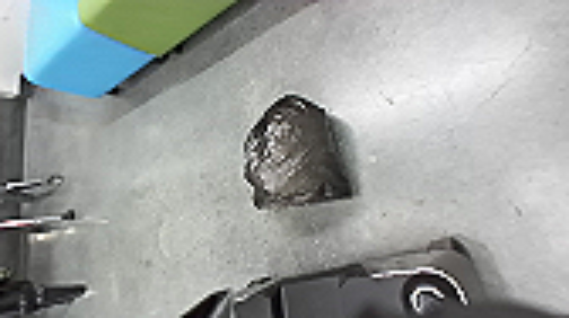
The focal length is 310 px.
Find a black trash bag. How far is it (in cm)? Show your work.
Position in the image: (296, 177)
Edges: (274, 107), (304, 204)
Apparent size = √((304 − 274)² + (204 − 107)²) = 102 px
Real size ≈ 28.7 cm
Distance = focal length × real size / apparent size = 310 × 28.7 / 102 = 87.2 cm
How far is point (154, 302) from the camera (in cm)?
142.7
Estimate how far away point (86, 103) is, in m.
2.061
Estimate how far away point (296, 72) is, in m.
1.102
